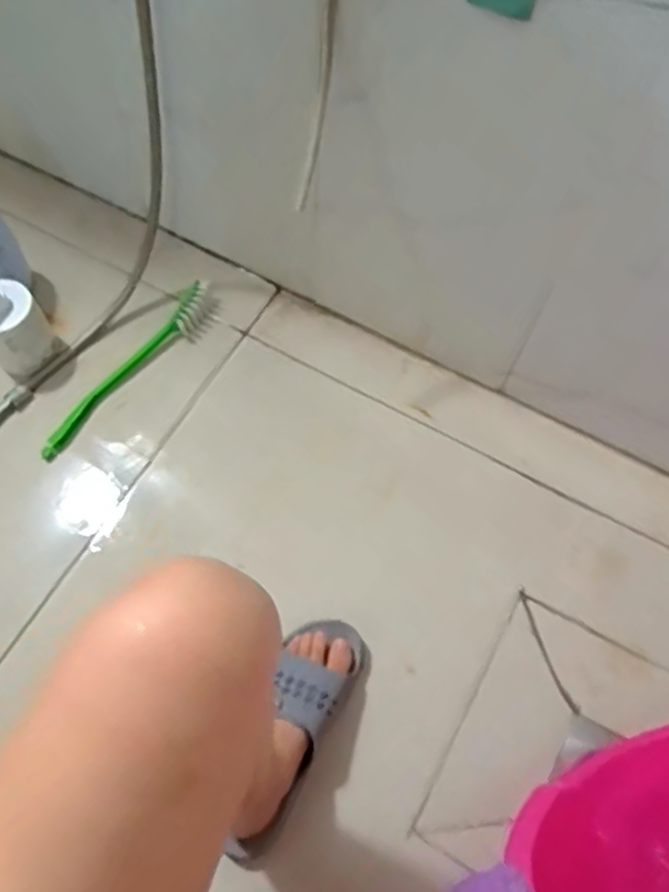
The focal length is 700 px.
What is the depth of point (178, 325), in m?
0.962
